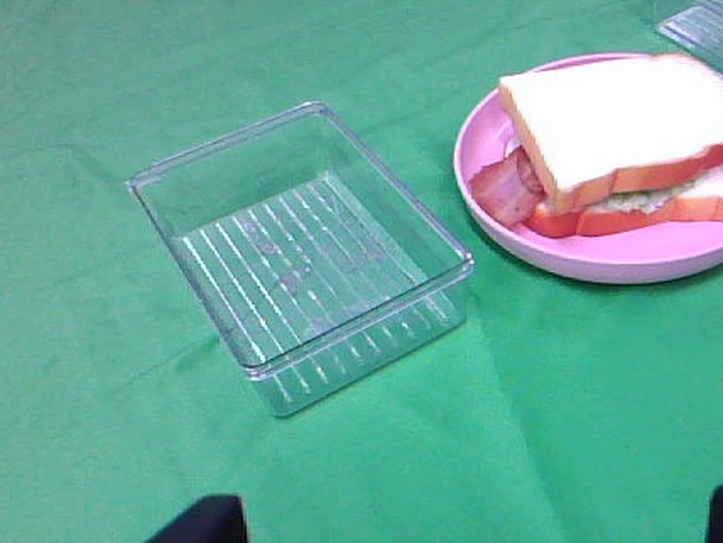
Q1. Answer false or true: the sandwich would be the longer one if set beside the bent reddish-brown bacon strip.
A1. true

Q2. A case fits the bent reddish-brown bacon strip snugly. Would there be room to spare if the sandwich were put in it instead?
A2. no

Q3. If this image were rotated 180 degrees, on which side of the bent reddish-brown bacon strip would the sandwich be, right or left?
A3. left

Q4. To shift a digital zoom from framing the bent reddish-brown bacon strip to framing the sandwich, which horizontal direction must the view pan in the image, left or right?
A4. right

